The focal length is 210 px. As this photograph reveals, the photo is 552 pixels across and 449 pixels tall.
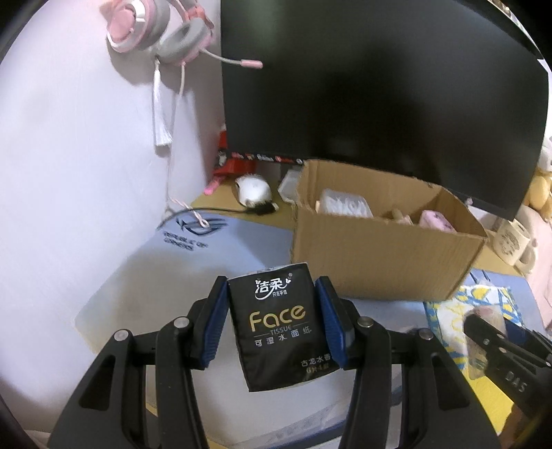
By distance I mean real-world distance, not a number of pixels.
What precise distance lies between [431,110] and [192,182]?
0.47m

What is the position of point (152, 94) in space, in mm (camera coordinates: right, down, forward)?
(-205, -226, 267)

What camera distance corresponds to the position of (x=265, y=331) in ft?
0.31

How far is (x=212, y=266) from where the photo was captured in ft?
0.87

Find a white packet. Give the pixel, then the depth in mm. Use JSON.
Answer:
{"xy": [345, 204], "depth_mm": 234}

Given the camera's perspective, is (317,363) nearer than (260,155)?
Yes

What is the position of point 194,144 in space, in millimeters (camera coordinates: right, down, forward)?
(-171, -179, 416)

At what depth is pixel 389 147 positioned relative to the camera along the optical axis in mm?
261

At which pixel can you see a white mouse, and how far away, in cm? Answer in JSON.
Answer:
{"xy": [253, 190], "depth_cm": 38.5}

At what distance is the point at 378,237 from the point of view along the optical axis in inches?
6.53

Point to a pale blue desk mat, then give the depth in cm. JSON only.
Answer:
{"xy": [193, 255], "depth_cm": 27.8}

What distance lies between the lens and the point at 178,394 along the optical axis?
0.04m

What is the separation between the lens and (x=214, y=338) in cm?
7.9

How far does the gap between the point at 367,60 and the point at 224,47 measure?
20.4 centimetres

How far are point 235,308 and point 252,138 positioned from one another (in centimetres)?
28.2

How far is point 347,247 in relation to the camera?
180 millimetres

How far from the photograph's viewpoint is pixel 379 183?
28.5cm

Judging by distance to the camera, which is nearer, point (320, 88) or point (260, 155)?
point (320, 88)

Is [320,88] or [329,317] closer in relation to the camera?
[329,317]

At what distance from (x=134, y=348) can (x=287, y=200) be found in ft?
1.18
